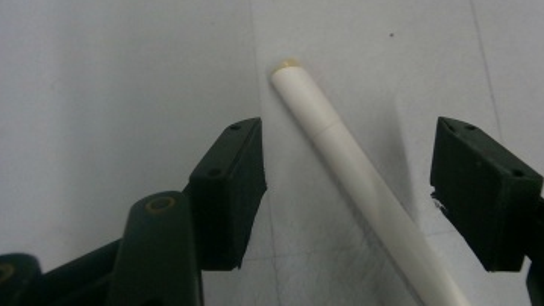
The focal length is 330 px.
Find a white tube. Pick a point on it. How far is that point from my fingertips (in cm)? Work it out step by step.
Where the fingertips would meet: pixel (345, 142), depth ≈ 11.2 cm
White tube: pixel (399, 234), depth ≈ 11.0 cm
Ahead = object depth − fingertip depth = 11.0 − 11.2 = -0.2 cm
Right of the fingertips ≈ 1.8 cm
Down from the fingertips ≈ 3.0 cm
Distance = √(ahead² + right² + down²) = √((-0.2)² + 1.8² + 3.0²) = 3.5 cm
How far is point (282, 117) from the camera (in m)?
0.125
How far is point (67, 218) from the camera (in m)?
0.113
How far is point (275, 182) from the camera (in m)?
0.120
